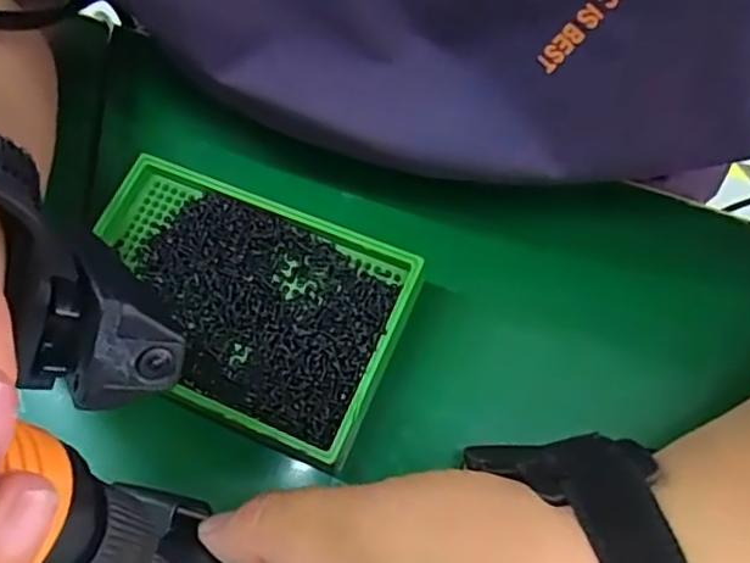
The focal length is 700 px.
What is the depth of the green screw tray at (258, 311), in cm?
29.7
